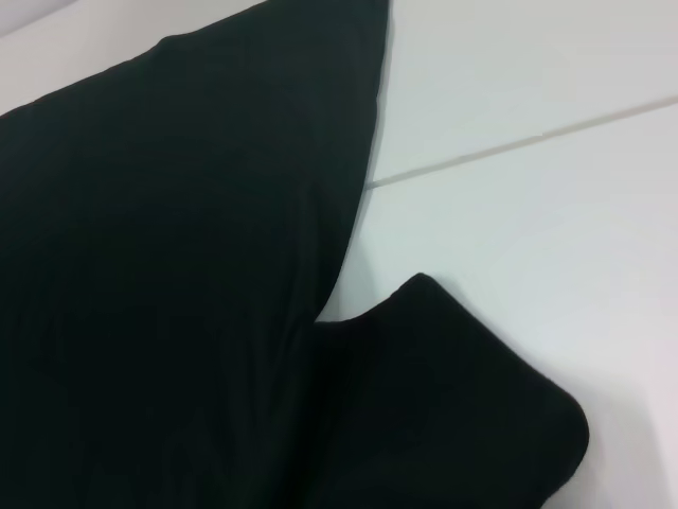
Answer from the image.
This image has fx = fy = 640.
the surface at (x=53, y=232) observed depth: 48.6 centimeters
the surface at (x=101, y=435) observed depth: 31.5 centimeters
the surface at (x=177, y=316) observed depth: 35.5 centimeters
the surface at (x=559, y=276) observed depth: 26.9 centimeters
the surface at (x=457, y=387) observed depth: 25.5 centimeters
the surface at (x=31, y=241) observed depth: 49.2 centimeters
